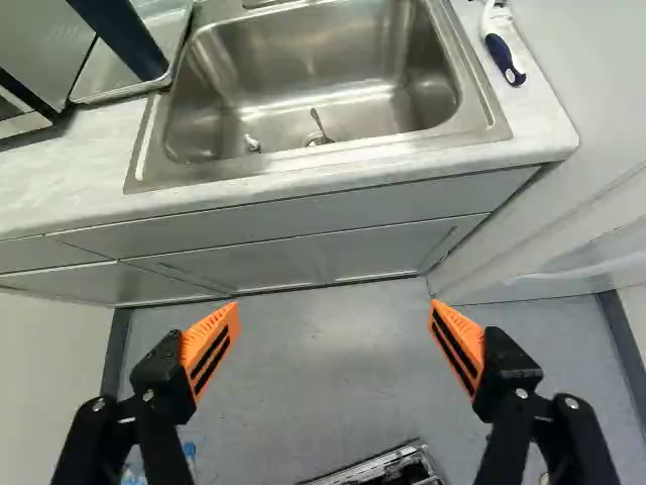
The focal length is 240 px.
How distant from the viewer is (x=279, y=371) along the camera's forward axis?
3.333 ft

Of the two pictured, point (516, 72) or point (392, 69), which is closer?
point (516, 72)

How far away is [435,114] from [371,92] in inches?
9.73

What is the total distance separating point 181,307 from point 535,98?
4.548ft

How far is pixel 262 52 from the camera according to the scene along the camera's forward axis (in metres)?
0.57

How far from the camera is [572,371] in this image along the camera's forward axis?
946mm

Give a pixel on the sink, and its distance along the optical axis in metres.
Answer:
[342, 80], 0.644 metres

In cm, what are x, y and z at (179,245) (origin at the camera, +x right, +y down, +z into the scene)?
(-34.7, -1.7, 54.9)

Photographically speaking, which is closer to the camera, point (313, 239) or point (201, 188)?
point (201, 188)

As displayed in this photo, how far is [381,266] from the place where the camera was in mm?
901

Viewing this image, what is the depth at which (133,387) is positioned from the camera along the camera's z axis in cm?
10.2

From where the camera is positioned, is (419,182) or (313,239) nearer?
(419,182)

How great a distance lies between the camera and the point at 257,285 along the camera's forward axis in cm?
100.3

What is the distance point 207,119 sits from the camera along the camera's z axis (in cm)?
55.5

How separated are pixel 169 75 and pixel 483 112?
57.3 cm

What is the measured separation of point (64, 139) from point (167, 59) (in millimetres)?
264

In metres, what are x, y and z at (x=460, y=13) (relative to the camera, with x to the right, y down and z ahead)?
(0.252, -0.465, 0.455)

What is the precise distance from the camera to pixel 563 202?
1.159 feet

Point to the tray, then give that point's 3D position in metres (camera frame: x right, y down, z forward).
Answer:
(106, 74), at (-0.488, -0.387, 0.506)
